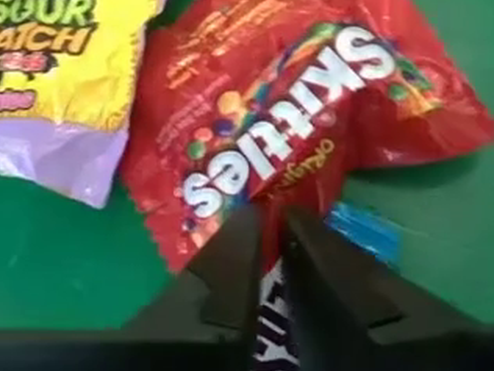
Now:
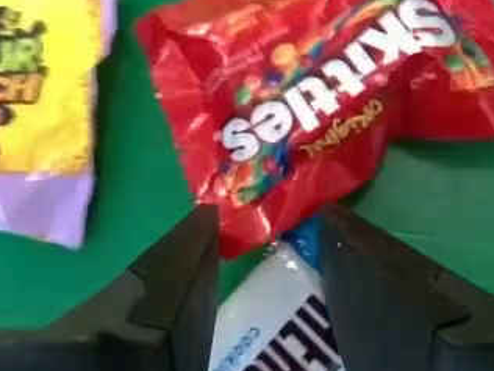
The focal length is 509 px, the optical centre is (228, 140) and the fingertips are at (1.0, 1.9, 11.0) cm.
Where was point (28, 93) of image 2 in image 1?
[75, 44]
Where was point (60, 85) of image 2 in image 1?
[108, 40]
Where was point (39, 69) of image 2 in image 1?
[90, 24]
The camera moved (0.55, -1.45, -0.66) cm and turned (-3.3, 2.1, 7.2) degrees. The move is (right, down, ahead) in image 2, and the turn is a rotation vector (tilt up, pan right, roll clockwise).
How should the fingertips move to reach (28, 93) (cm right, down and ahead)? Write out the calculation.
Same point in image 1: (75, 44)
Lens distortion: small
Without the rotation = (75, 44) rotated by (3.3, -2.1, -7.2) degrees = (40, 34)
Disparity in y = 34 - 93 = -59 px
Pixels from centre = 34 - 140 = -106 px
Depth = (focal length * move down - pixels from centre * move ahead) / disparity = (509 * (-1.45) - (-106) * (-0.66)) / (-59) = (-738.05 - 69.96) / (-59) = -808.01 / (-59) = 13.7 cm
Right of the camera = (x - centre x) * depth / focal length = (28 - 228) * 13.7 / 509 = -5.4 cm
Down from the camera = (y - centre y) * depth / focal length = (93 - 140) * 13.7 / 509 = -1.3 cm
From the fingertips = (right, down, depth) - fingertips = (-5.4, -1.3, 13.7) - (1.0, 1.9, 11.0) = (-6.4, -3.2, 2.7) cm
If I closed now, would that point be between the fingertips? no
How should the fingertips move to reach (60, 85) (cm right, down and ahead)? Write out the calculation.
Same point in image 1: (108, 40)
Lens distortion: small
Without the rotation = (108, 40) rotated by (3.3, -2.1, -7.2) degrees = (73, 26)
Disparity in y = 26 - 85 = -59 px
Pixels from centre = 26 - 140 = -114 px
Depth = (focal length * move down - pixels from centre * move ahead) / disparity = (509 * (-1.45) - (-114) * (-0.66)) / (-59) = (-738.05 - 75.24) / (-59) = -813.29 / (-59) = 13.8 cm
Right of the camera = (x - centre x) * depth / focal length = (60 - 228) * 13.8 / 509 = -4.6 cm
Down from the camera = (y - centre y) * depth / focal length = (85 - 140) * 13.8 / 509 = -1.5 cm
From the fingertips = (right, down, depth) - fingertips = (-4.6, -1.5, 13.8) - (1.0, 1.9, 11.0) = (-5.6, -3.4, 2.8) cm
If I closed now, would that point be between the fingertips? no
